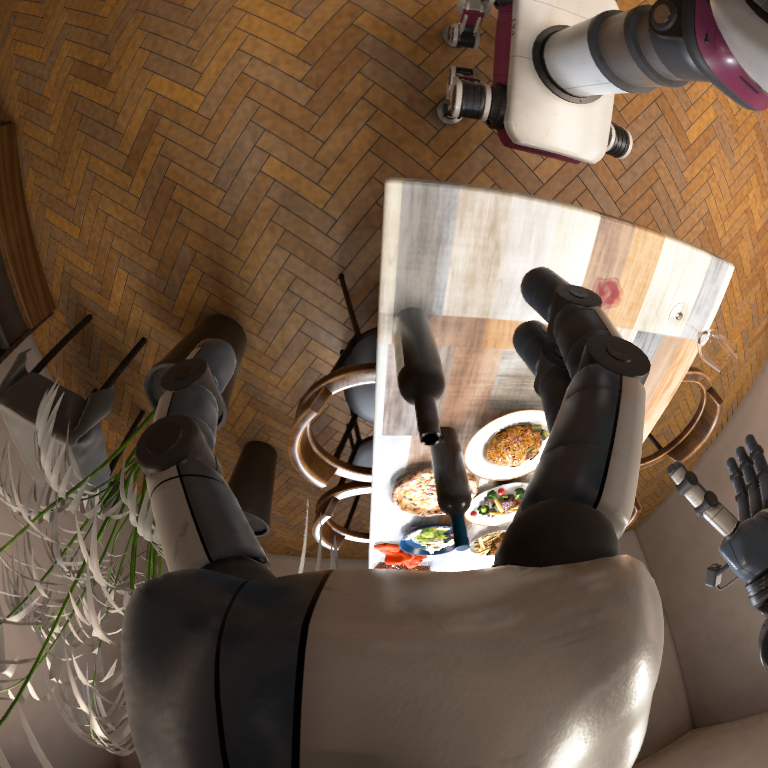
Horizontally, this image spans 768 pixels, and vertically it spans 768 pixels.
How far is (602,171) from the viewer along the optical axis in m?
1.04

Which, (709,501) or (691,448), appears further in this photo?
(691,448)

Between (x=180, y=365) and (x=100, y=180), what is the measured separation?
5.495ft

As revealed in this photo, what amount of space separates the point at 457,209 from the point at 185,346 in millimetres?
1096

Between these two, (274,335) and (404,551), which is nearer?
(404,551)

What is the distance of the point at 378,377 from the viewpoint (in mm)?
751

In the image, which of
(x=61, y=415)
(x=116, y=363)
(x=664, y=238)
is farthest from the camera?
(x=116, y=363)

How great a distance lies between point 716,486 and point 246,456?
397.6cm

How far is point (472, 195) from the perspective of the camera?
0.51m

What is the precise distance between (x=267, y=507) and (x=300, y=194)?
1501 millimetres

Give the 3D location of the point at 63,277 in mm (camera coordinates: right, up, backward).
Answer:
(-1678, 558, -1217)

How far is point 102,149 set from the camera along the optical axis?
882mm

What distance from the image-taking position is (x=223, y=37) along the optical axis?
699 millimetres

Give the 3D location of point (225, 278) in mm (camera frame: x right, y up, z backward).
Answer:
(-674, 448, -1333)

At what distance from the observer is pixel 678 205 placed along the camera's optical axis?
3.505 feet

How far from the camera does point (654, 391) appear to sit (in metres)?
0.80

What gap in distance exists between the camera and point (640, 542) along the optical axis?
3086mm

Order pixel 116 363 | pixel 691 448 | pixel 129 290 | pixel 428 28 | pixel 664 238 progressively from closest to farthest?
pixel 664 238 < pixel 428 28 < pixel 691 448 < pixel 129 290 < pixel 116 363

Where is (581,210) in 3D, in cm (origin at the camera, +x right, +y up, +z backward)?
(36.2, 31.8, -51.4)

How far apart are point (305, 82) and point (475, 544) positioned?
6.139 feet

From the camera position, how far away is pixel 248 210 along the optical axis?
45.61 inches

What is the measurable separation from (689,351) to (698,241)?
1088mm

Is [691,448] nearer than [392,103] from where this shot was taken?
No
